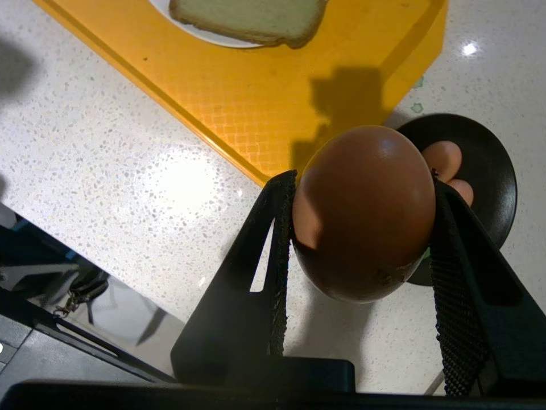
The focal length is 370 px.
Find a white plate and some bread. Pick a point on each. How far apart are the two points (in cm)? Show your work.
White plate: pixel (208, 36), depth ≈ 34.8 cm
Bread: pixel (264, 21), depth ≈ 34.0 cm
Offset across the image ≈ 5.6 cm
Depth offset = 34.8 − 34.0 = 0.8 cm
Total distance = √(offset across the image² + depth offset²) = √(5.6² + 0.8²) = 5.7 cm
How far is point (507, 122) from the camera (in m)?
0.445
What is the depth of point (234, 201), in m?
0.395
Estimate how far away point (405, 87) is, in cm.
38.3
